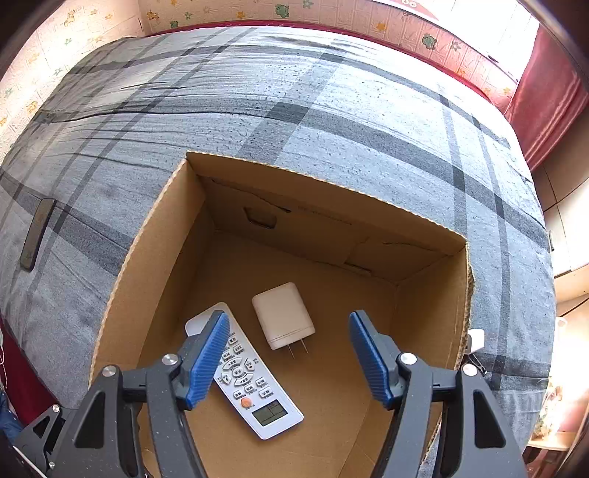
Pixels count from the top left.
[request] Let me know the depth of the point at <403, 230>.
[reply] 14.2 cm.
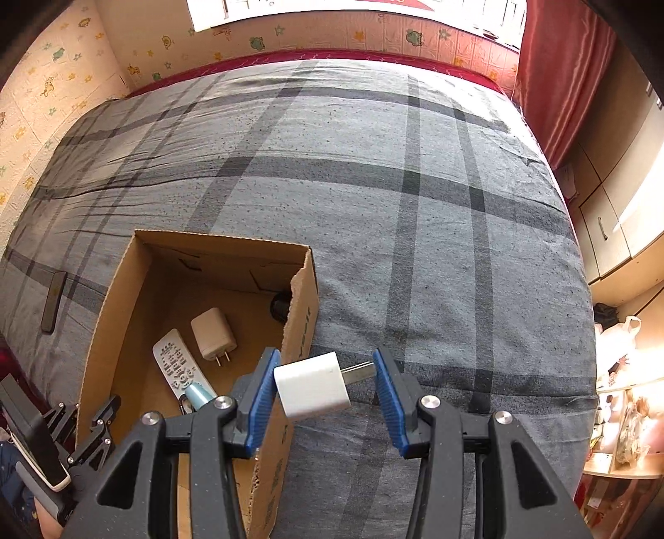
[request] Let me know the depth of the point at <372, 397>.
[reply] 25.1 cm.
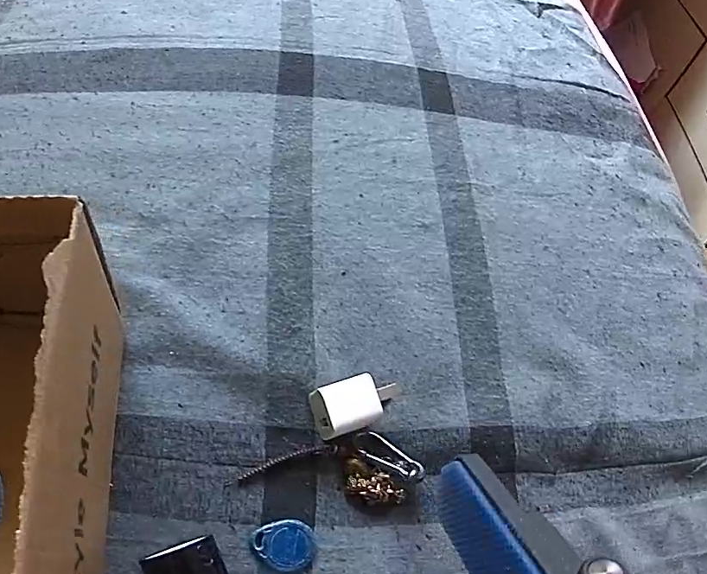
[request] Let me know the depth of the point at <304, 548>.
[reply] 24.0 cm.
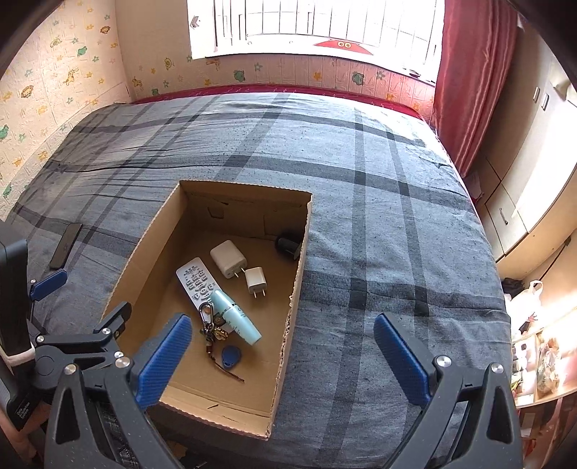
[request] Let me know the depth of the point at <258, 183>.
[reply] 47.3 cm.
